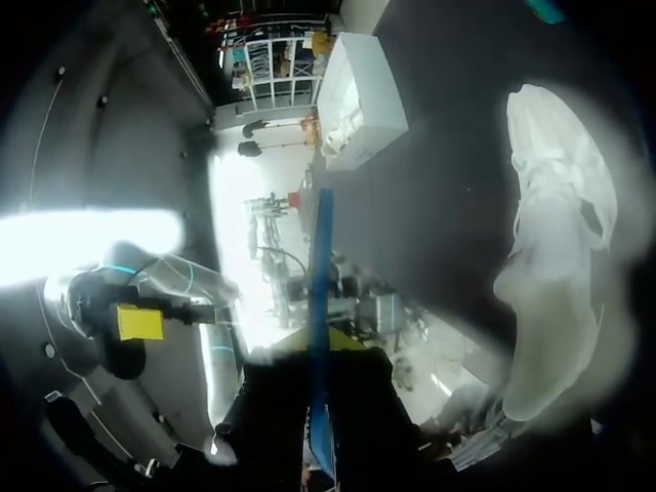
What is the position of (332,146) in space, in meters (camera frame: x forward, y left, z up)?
(0.563, -0.034, 0.289)

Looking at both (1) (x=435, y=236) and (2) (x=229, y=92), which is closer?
(1) (x=435, y=236)

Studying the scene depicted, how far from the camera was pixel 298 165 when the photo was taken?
467.8cm

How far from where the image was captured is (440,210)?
33.0 centimetres

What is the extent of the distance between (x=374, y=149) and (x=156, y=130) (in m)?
4.120

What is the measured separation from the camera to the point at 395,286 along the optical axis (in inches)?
21.96

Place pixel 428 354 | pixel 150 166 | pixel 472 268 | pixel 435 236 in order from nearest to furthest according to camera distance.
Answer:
1. pixel 472 268
2. pixel 435 236
3. pixel 428 354
4. pixel 150 166

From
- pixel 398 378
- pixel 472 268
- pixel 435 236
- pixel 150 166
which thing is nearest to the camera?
pixel 472 268

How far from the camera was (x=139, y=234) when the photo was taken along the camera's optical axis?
185.4cm

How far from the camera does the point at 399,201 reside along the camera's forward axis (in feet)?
1.548

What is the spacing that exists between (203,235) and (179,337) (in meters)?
2.511

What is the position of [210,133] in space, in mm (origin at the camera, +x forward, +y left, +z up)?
(4349, 2745, 2864)

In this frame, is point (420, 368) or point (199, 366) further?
point (199, 366)

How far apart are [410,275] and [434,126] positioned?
1.065 ft

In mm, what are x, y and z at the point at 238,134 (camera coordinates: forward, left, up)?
(4480, 2004, 2768)

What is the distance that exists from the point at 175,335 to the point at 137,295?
3808mm

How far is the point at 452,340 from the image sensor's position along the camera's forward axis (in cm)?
125.8

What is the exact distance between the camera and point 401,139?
1.312 feet

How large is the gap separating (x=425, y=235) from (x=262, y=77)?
426.1cm

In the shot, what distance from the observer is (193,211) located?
14.716 feet

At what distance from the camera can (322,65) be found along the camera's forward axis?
2.246 meters

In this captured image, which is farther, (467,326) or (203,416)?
(203,416)

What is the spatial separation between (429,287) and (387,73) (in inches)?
18.52
